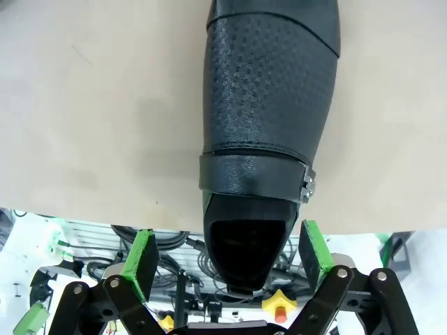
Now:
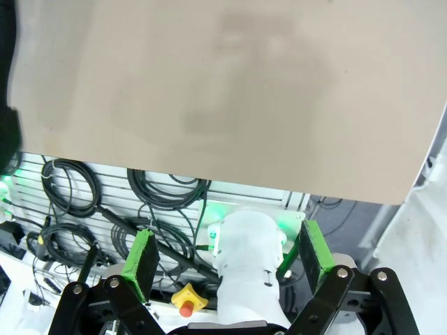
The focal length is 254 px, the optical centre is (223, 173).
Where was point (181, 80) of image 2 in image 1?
[369, 151]
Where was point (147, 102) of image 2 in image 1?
[320, 174]
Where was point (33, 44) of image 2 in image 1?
[107, 91]
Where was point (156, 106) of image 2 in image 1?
[331, 178]
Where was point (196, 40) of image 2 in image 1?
[397, 105]
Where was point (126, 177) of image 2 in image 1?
hidden
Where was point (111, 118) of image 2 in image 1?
hidden
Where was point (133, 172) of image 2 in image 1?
hidden
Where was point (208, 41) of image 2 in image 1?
[408, 108]
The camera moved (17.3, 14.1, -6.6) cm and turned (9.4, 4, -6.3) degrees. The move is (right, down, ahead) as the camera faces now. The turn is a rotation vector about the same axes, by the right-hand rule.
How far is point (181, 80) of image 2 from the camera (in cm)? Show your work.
Match in image 1: (369, 151)
Lens distortion: too large to triangulate
Estimated depth: about 28.8 cm
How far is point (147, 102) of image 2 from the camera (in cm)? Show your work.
Match in image 1: (320, 174)
Lens distortion: too large to triangulate
Estimated depth: about 30.4 cm
